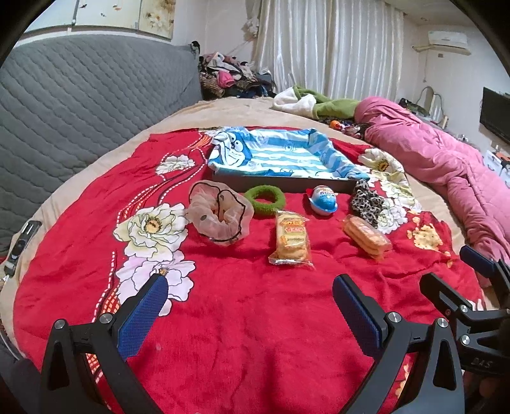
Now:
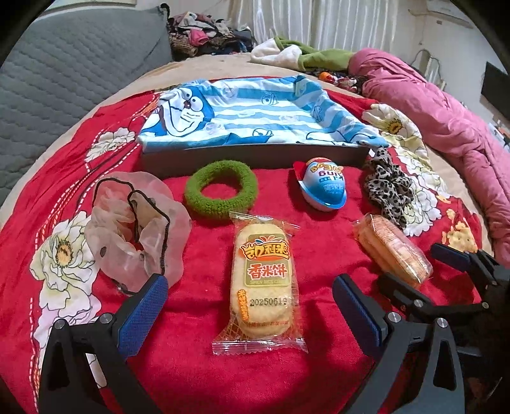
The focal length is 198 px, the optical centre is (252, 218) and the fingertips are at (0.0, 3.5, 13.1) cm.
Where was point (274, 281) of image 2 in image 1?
[297, 232]
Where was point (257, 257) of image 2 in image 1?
[289, 225]
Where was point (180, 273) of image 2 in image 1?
[247, 234]
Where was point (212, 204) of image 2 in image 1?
[262, 205]
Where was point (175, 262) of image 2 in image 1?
[245, 228]
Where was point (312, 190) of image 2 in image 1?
[316, 202]
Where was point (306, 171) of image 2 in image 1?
[313, 192]
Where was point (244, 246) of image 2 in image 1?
[282, 221]
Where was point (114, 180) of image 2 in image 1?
[206, 184]
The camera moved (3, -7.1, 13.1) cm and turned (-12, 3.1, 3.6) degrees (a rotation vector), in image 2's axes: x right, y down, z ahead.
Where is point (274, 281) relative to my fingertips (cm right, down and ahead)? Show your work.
In image 1: (297, 232)
Lens distortion: small
Without the rotation = (297, 232) rotated by (12, -3.1, -3.6) degrees = (286, 188)
Parallax in y = 188 - 281 = -93 px
Pixels from centre = 188 - 218 = -30 px
Depth = (focal length * move down - pixels from centre * move ahead) / parallax = (198 * (-7.1) - (-30) * 13.1) / (-93) = (-1405.8 - (-393)) / (-93) = -1012.8 / (-93) = 10.9 cm
Right of the camera: about 1.3 cm
Down from the camera: about 3.7 cm
Offset = (right, down, depth) - fingertips = (1.3, 3.7, 10.9) - (0.0, 3.5, 13.1) = (1.3, 0.2, -2.2) cm
Between the fingers? yes
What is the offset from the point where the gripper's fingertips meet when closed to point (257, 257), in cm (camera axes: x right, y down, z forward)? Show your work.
In image 1: (289, 225)
Lens distortion: small
Without the rotation = (289, 225) rotated by (12, -3.1, -3.6) degrees = (278, 181)
Parallax in y = 181 - 257 = -76 px
Pixels from centre = 181 - 218 = -37 px
Depth = (focal length * move down - pixels from centre * move ahead) / parallax = (198 * (-7.1) - (-37) * 13.1) / (-76) = (-1405.8 - (-484.7)) / (-76) = -921.1 / (-76) = 12.1 cm
Right of the camera = (x - centre x) * depth / focal length = (257 - 252) * 12.1 / 198 = 0.3 cm
Down from the camera = (y - centre y) * depth / focal length = (257 - 218) * 12.1 / 198 = 2.4 cm
Offset = (right, down, depth) - fingertips = (0.3, 2.4, 12.1) - (0.0, 3.5, 13.1) = (0.3, -1.1, -1.0) cm
Between the fingers? maybe
